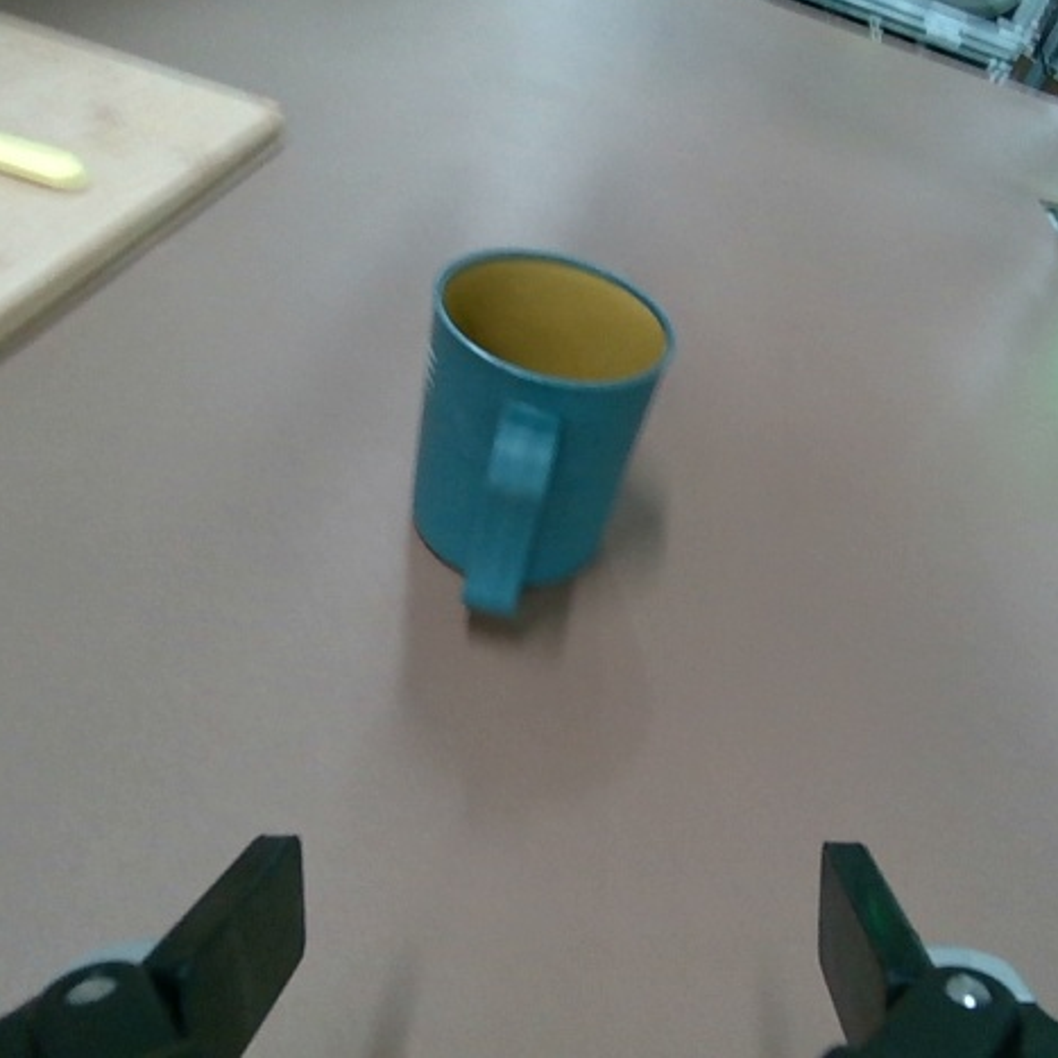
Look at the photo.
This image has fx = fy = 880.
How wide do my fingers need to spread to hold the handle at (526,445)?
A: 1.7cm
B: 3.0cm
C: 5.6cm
A
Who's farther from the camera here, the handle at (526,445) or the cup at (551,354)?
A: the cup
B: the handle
A
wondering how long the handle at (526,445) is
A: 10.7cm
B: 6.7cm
B
